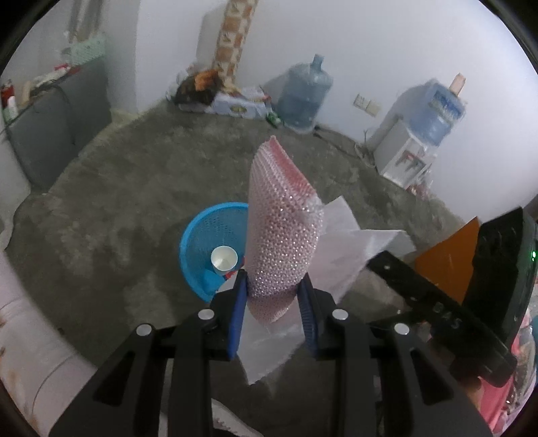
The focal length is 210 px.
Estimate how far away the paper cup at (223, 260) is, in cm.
57.8
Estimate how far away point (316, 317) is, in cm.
7.7
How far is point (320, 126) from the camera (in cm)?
127.5
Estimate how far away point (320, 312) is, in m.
0.08
